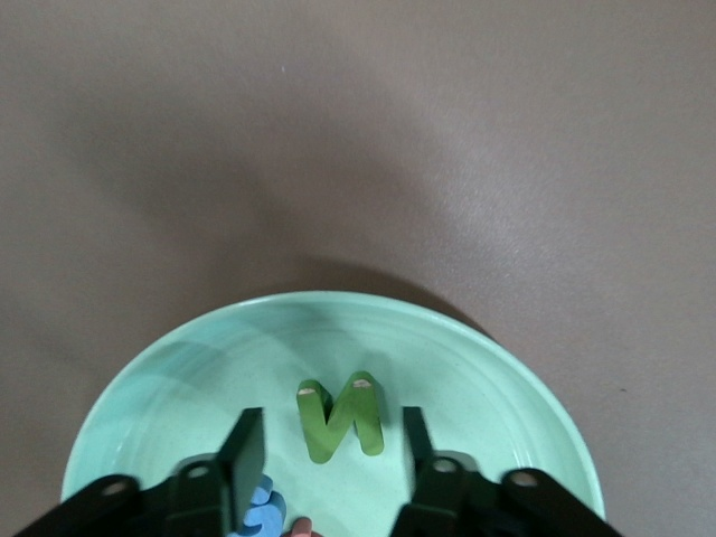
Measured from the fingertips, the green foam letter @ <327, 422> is 0.1 inches away.
